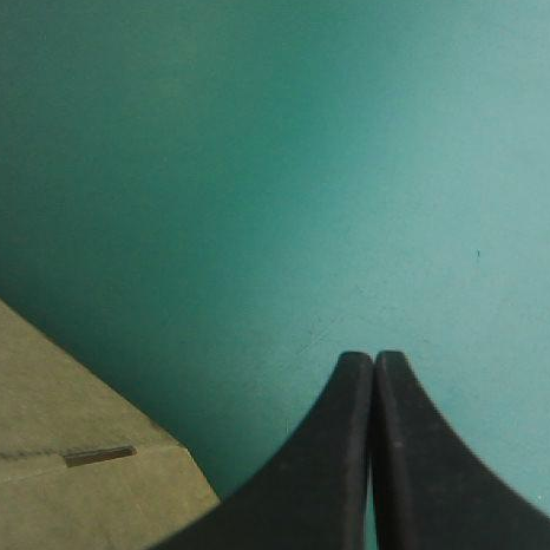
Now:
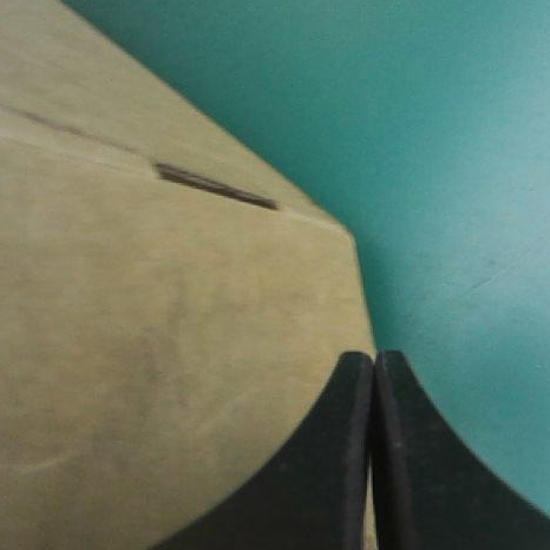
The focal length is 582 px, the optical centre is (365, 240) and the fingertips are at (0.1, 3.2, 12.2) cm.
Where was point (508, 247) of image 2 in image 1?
[321, 319]
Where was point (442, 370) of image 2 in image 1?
[276, 423]
